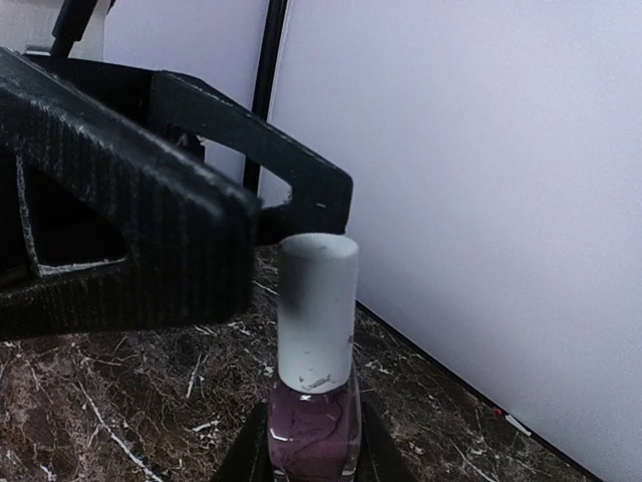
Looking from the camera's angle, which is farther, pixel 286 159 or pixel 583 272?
pixel 583 272

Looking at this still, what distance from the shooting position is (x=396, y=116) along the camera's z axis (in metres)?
0.566

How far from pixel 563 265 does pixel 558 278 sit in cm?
2.2

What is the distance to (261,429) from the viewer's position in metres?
0.070

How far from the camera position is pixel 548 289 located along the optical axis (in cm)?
44.5

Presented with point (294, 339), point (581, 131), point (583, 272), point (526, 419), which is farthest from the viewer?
point (526, 419)

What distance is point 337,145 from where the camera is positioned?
2.214 ft

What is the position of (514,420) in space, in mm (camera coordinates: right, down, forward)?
(373, 328, 498)

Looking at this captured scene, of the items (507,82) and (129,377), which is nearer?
(507,82)

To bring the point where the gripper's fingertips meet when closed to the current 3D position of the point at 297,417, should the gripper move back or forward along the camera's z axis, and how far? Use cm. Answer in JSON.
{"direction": "back", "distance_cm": 2.8}

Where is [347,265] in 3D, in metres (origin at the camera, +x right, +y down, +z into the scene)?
(0.006, 0.004, 0.061)

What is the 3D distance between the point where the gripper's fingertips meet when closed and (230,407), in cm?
42.0

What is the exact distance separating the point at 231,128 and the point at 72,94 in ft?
0.167

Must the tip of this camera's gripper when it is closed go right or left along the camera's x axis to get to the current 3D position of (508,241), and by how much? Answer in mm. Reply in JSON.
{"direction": "right", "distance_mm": 308}

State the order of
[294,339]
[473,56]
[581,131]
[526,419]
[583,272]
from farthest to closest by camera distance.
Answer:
[526,419] → [473,56] → [583,272] → [581,131] → [294,339]

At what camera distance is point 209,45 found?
0.628 meters

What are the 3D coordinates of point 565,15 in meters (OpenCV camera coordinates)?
(0.357, -0.317, 0.317)

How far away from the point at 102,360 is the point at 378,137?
610 mm

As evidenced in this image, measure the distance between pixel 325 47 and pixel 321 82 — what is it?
0.076 m

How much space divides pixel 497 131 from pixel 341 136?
0.309 metres

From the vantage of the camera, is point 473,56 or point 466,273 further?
point 466,273

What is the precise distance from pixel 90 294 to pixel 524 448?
65.9cm

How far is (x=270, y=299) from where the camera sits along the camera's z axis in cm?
66.3

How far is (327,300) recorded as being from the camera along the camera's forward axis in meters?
0.061

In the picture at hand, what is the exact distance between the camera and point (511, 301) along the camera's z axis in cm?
49.3

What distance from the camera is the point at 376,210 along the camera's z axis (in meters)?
0.647

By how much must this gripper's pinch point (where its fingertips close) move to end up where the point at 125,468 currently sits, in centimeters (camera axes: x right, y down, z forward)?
(-23.6, 23.6, 23.4)
